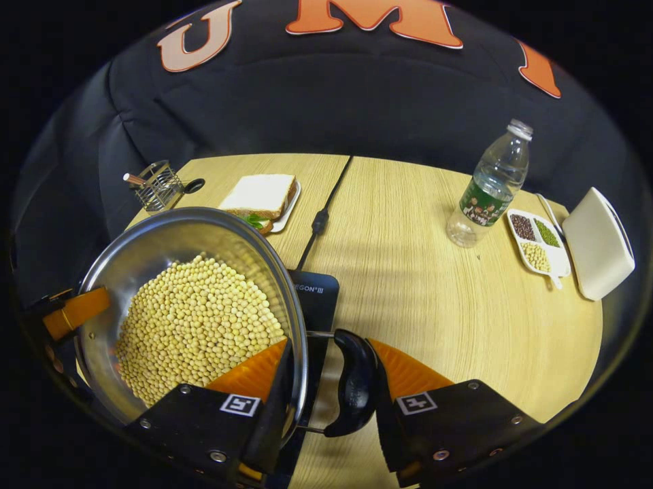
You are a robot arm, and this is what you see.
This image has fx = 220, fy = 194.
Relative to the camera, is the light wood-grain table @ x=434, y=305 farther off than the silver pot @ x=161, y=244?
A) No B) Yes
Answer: B)
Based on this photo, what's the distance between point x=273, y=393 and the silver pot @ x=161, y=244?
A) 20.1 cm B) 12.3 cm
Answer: A)
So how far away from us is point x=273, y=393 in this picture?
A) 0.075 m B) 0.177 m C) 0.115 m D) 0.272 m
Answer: A)
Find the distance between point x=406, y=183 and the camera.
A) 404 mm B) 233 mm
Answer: A)
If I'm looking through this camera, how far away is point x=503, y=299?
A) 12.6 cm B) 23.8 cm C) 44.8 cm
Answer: B)
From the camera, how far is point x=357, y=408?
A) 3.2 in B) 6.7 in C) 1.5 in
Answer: A)
